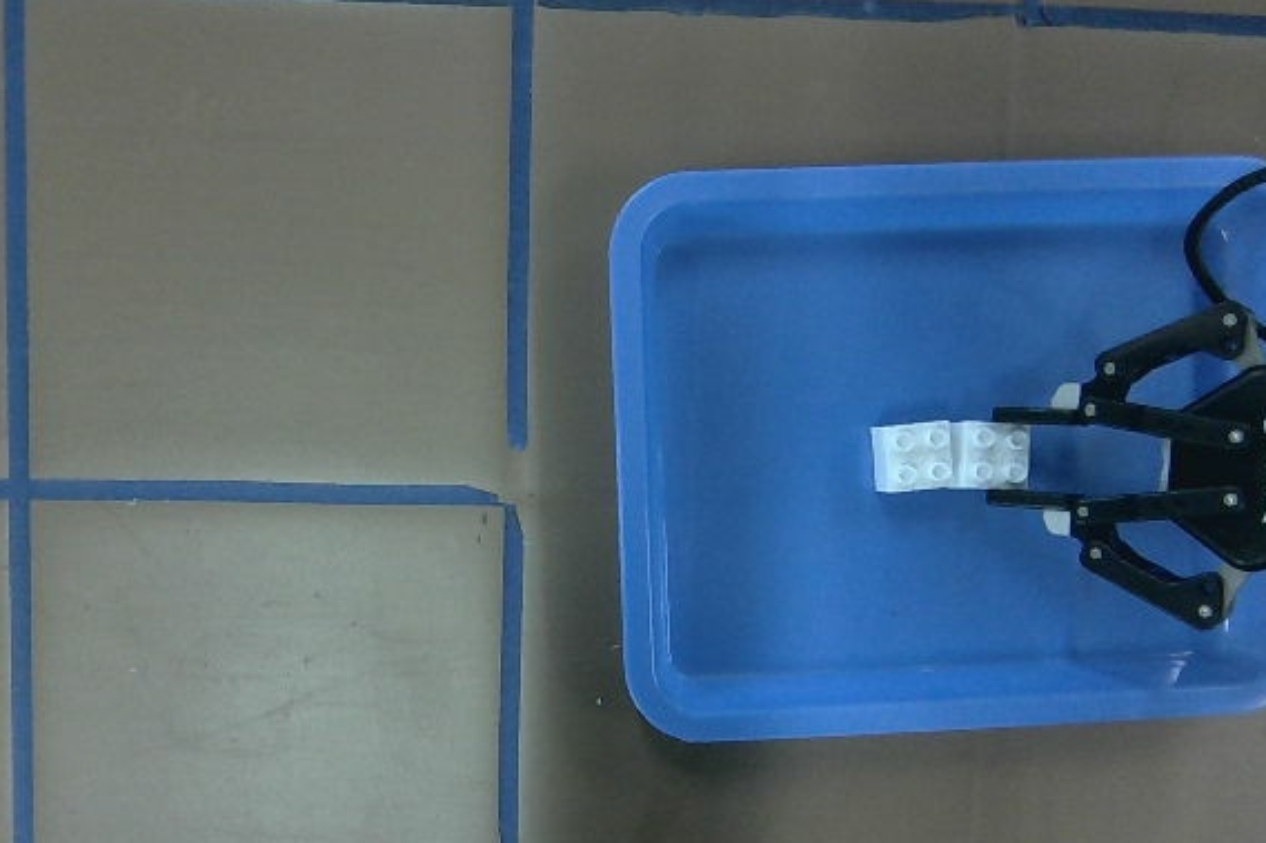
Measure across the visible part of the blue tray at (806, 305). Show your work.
Physical span: about 26.5 cm
Edges: (931, 166), (952, 728)
Span in the image = sqrt((952 - 931)^2 + (728 - 166)^2) = 562 px
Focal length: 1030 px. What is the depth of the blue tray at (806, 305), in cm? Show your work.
Distance from the camera = focal length * physical span / span in the image = 1030 * 26.5 / 562 = 48.6 cm
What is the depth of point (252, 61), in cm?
49.3
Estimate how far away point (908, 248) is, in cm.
50.8
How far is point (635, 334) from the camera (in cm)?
47.7
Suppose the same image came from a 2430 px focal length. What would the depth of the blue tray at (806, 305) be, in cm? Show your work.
Distance from the camera = focal length * physical span / span in the image = 2430 * 26.5 / 562 = 114.6 cm
